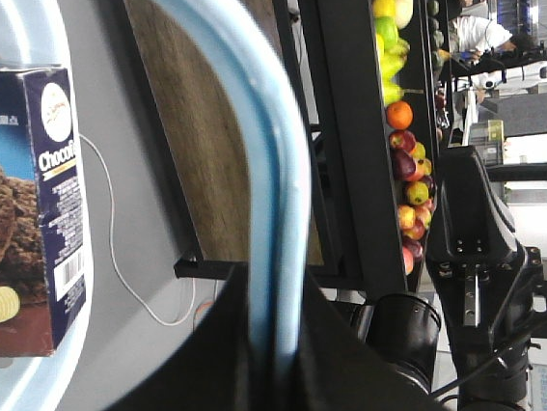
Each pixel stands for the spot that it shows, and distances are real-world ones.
From point 108,22 to point 41,122 it is 126 centimetres.
Point 85,255 and point 353,158 sit about 93 centimetres from each other.
The vector from point 287,203 to point 62,44 has a length of 18 centimetres.
Depth comparison of point 41,122 and point 505,392: the farther is point 505,392.
The scene depth at point 85,255 is 25 centimetres.
In the comparison between point 108,22 and point 287,203, the closer to the camera is point 287,203.
The depth of point 353,158 is 112 centimetres.
Point 62,44 sits 22 centimetres from the camera.
